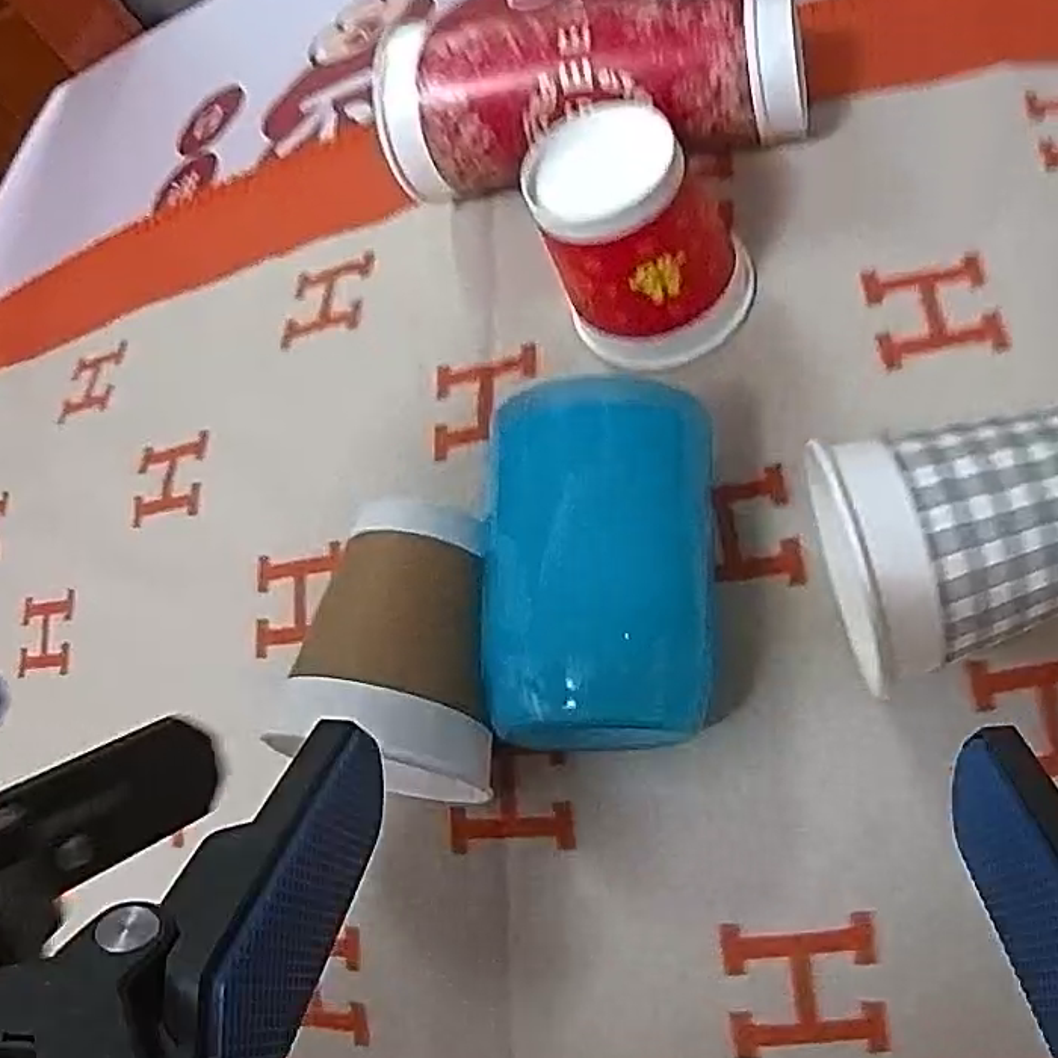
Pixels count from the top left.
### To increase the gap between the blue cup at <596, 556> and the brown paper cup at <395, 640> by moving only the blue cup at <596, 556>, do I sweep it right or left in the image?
Right

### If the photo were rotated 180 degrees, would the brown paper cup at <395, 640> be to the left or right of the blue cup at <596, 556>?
Right

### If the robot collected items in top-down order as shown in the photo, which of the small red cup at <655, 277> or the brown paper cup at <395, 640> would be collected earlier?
The small red cup

